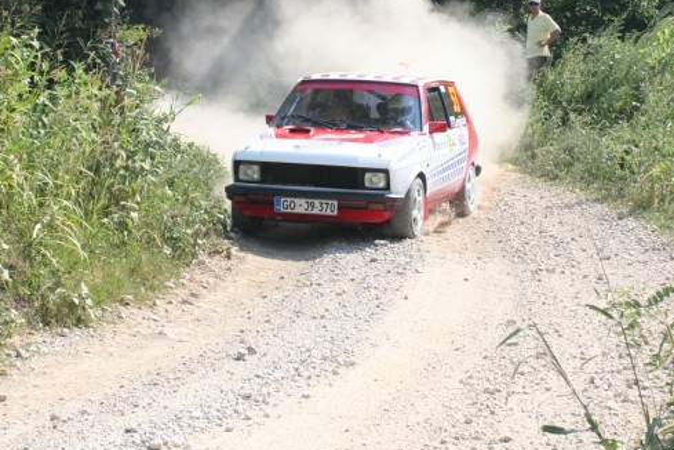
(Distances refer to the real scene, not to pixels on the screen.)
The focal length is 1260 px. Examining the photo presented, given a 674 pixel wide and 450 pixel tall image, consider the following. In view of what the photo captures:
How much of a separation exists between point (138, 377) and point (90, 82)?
408cm

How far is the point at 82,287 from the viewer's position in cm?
965

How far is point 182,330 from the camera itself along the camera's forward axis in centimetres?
976

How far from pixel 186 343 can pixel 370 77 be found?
18.3 ft

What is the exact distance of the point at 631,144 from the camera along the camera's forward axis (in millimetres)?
17339

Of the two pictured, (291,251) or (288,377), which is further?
(291,251)

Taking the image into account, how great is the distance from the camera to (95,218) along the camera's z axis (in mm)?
10730

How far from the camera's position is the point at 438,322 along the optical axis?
985cm

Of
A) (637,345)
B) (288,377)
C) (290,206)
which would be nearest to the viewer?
(637,345)

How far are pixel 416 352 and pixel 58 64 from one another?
19.3 ft

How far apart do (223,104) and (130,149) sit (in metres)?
12.6

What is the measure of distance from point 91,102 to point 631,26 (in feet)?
61.6

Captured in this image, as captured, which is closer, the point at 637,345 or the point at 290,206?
the point at 637,345

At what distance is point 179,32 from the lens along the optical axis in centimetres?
2938

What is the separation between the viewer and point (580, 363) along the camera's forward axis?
27.8 ft

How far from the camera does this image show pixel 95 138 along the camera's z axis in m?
11.0

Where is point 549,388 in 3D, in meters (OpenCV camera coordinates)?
(1.33, 1.02, 7.90)

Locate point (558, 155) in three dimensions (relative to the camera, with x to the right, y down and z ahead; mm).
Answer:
(3195, -1002, 18028)

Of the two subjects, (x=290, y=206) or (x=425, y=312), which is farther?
(x=290, y=206)

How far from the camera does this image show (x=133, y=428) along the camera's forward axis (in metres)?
7.24

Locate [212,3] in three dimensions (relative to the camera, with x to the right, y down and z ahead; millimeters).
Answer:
(-2914, -5195, 29355)

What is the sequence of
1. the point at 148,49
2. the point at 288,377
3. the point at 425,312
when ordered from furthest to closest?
the point at 148,49, the point at 425,312, the point at 288,377

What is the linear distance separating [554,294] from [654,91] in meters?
9.06
